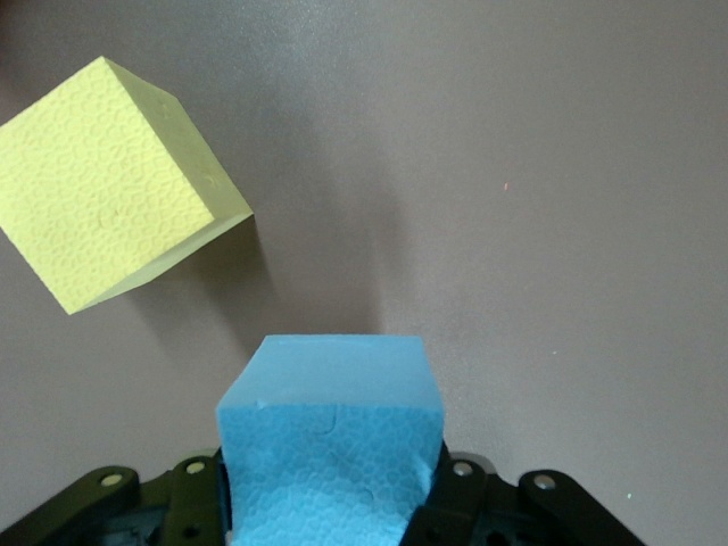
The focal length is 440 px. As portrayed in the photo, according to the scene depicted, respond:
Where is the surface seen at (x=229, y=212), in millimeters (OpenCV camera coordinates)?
(-53, -25, 168)

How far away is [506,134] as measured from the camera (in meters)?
0.206

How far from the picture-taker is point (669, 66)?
8.03 inches

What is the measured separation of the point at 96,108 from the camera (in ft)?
0.450

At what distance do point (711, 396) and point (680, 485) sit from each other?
5.4cm

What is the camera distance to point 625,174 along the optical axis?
212mm

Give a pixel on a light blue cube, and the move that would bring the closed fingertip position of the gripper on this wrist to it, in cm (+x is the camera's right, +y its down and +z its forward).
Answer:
(330, 455), offset (0.1, -1.5, -4.8)

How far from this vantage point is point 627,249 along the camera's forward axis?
21.9 centimetres

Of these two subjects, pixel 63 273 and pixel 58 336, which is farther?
pixel 58 336

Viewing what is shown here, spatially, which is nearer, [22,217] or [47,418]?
[22,217]

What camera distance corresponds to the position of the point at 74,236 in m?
0.144

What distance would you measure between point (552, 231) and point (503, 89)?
7.1 cm

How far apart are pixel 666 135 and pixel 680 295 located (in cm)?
8.0

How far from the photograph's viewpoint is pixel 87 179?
14.1 centimetres

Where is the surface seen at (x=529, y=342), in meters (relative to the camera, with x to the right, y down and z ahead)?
(0.083, 0.033, 0.225)

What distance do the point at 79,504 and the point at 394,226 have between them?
0.156 metres

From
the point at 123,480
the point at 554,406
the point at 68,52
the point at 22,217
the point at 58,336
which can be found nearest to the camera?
the point at 123,480

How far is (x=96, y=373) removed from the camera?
0.216m
